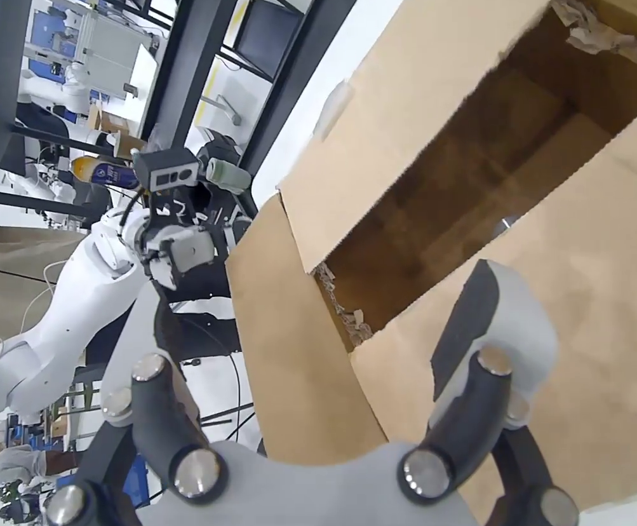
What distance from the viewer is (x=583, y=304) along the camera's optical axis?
13.1 centimetres

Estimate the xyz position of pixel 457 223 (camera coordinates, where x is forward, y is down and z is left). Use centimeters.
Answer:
(33.1, -4.0, -15.2)

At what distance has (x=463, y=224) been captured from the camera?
32.6 cm

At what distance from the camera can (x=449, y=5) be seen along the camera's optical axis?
0.572 feet

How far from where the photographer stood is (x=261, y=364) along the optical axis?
0.971 feet

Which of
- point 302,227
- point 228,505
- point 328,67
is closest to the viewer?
point 228,505

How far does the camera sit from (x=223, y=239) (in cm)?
40.0

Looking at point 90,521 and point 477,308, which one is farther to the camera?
point 477,308

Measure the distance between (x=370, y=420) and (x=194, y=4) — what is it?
2.731ft

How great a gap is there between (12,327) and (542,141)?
3.050 feet

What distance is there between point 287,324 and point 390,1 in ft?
1.67

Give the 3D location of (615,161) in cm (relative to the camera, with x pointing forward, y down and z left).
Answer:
(11.8, -4.3, -12.7)

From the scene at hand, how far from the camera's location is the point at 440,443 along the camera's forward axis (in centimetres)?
6.2

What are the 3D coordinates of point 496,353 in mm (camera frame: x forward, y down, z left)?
(72, 22, -42)

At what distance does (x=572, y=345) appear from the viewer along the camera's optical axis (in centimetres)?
13.5

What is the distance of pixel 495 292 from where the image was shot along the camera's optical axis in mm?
82

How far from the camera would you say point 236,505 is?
0.06 m

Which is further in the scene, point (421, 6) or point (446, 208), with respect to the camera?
point (446, 208)

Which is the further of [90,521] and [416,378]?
[416,378]

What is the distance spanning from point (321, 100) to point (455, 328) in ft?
1.82

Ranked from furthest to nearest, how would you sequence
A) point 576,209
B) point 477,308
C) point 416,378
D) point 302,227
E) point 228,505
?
point 302,227
point 416,378
point 576,209
point 477,308
point 228,505

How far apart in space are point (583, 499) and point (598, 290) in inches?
3.71

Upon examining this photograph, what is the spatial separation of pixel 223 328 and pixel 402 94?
902 millimetres
